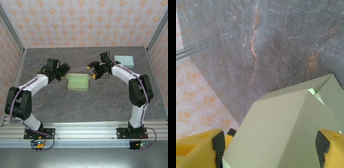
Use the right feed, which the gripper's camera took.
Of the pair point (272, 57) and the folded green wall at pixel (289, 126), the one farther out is point (272, 57).
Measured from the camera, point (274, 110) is 17.7 cm away.
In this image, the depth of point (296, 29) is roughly 15.5 cm.
